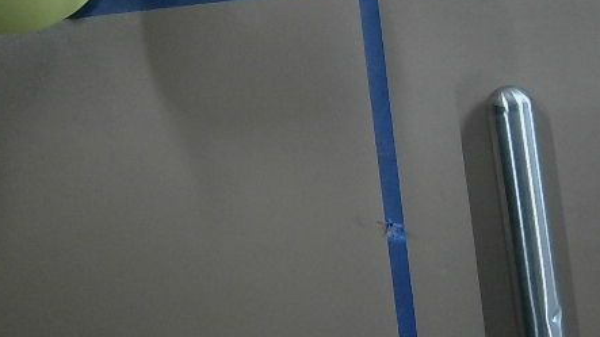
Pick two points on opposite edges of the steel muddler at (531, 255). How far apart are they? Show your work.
True size ≈ 2.0 cm
Endpoints: (513, 258), (552, 253)
Size in pixels = sqrt((552 - 513)^2 + (258 - 253)^2) = 39 px
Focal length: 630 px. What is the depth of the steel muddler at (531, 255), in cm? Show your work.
Depth = focal length * true size / size in pixels = 630 * 2.0 / 39 = 32.3 cm
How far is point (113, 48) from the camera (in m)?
0.315
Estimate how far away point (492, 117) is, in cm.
31.9
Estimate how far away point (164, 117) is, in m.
0.319
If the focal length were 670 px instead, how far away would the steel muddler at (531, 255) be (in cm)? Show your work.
Depth = focal length * true size / size in pixels = 670 * 2.0 / 39 = 34.4 cm
